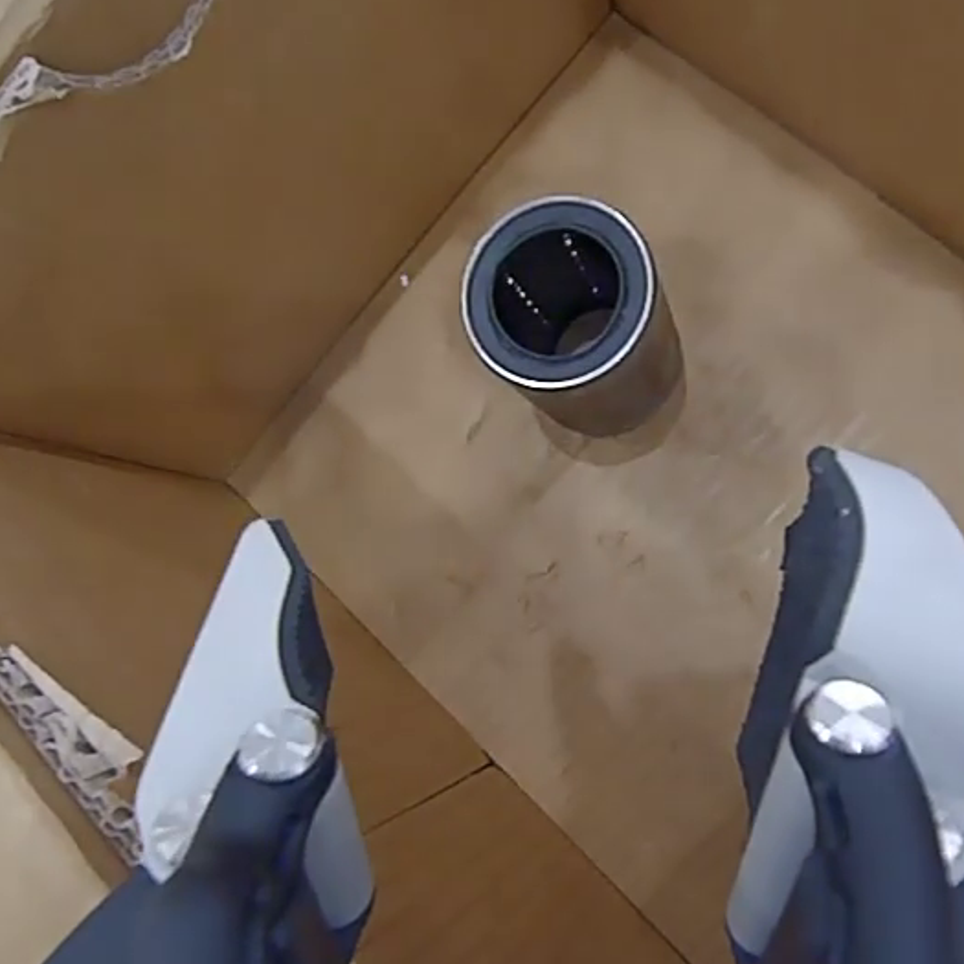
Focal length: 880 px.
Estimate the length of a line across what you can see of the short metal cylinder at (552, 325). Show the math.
Physical span ≈ 5.0 cm
Endpoints: (476, 350), (661, 290)
Span in the image = √((661 − 476)² + (350 − 290)²) = 194 px
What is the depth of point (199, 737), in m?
0.092
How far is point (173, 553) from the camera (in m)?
0.241
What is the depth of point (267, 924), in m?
0.075
